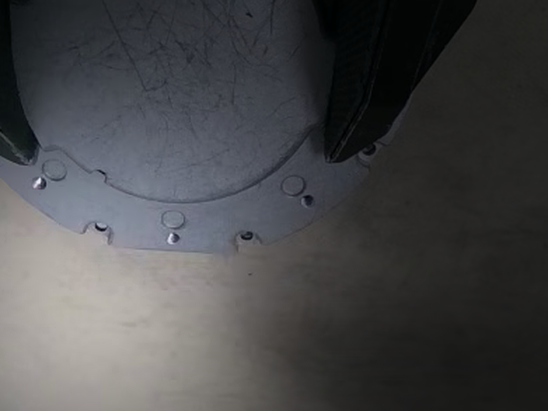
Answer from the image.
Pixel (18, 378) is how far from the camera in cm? 19.7
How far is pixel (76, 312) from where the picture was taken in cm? 17.7
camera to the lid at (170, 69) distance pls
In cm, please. 9.2
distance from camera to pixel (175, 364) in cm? 19.1
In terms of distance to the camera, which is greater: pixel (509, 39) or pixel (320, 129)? pixel (509, 39)
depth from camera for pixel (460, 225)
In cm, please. 15.7
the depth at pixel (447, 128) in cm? 14.1
